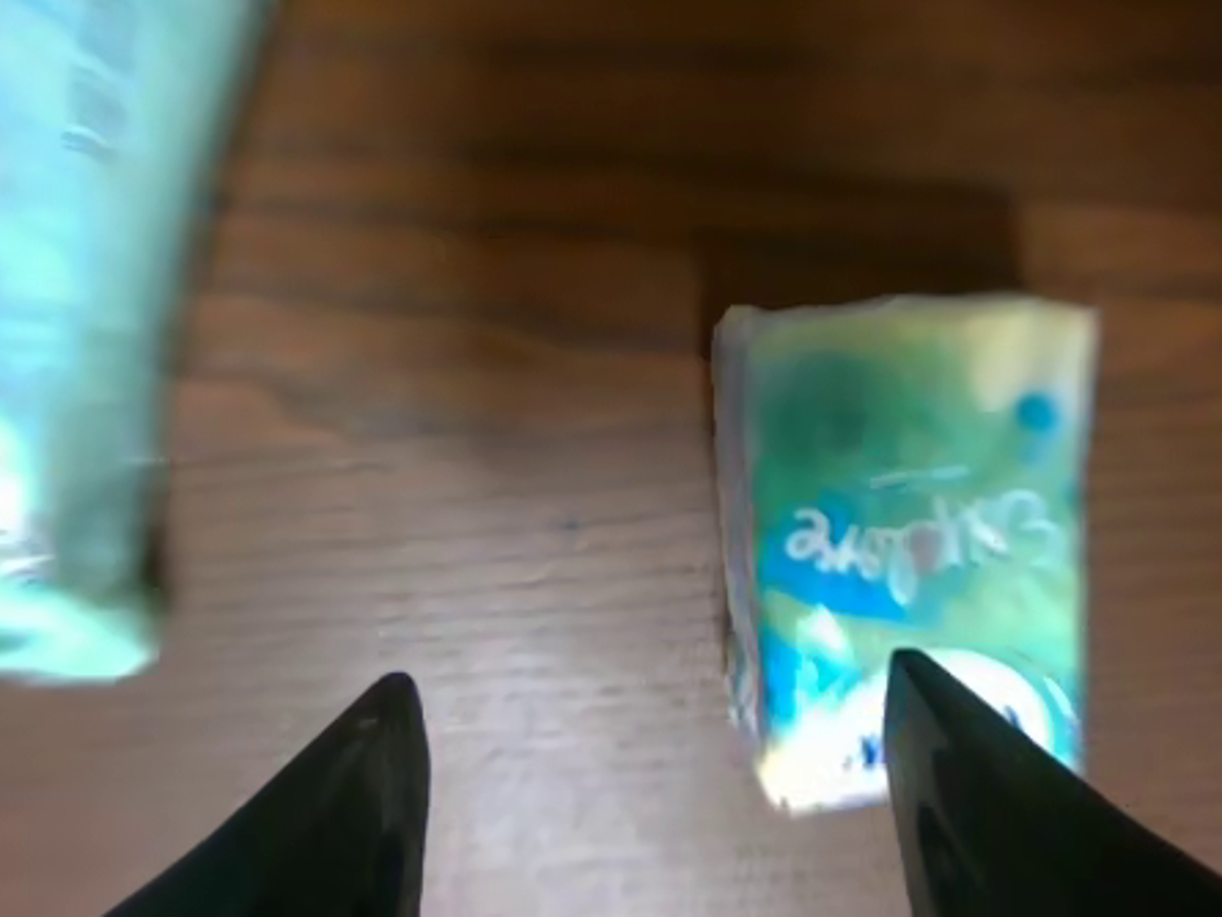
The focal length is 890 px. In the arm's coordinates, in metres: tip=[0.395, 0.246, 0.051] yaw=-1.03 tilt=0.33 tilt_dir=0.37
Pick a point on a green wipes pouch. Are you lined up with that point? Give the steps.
Green wipes pouch: at (902, 404)
Going straight down, the gripper lands at: (614, 583)
Offset right in the picture ≈ 0.039 m
Offset up in the picture ≈ 0.035 m
Picture right, in the arm's axes = (cos(yaw), sin(yaw)) = (cos(-1.03), sin(-1.03)) = (0.515, -0.857)
Picture up, in the arm's axes = (-sin(yaw), cos(yaw)) = (0.857, 0.515)
Move = offset right × picture right + offset up × picture up = 0.039 × (0.515, -0.857) + 0.035 × (0.857, 0.515) = (0.050, -0.015) m
Goal = tip + move = (0.395, 0.246) + (0.050, -0.015) = (0.445, 0.231) m
Distance to move = √(0.050² + (-0.015)²) = 0.052 m
Lined up (within 0.02 m)? 0.052 ≥ 0.02, so no
